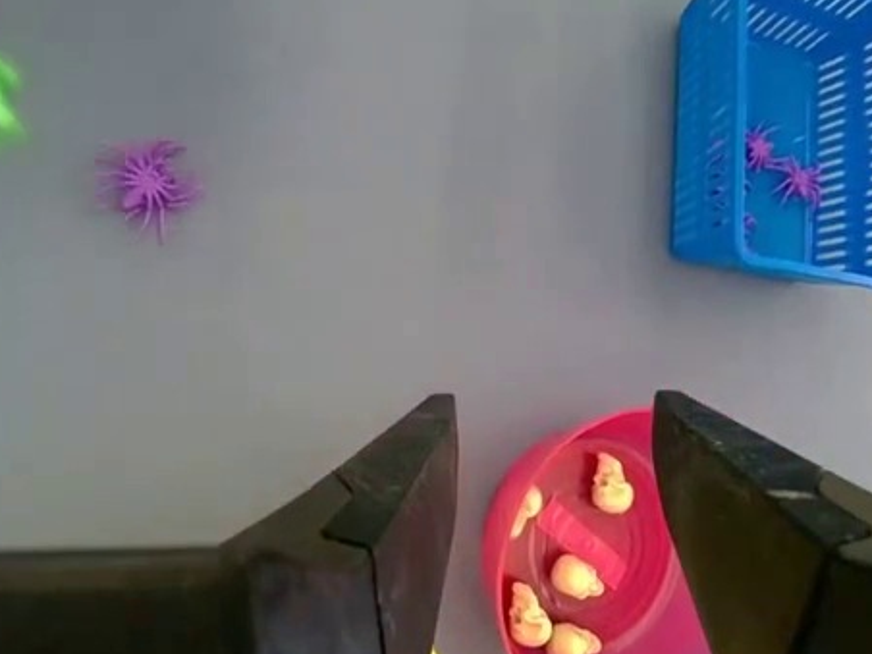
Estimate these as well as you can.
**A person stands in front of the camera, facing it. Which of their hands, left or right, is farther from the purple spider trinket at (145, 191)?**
left

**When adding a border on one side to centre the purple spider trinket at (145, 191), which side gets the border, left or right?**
left

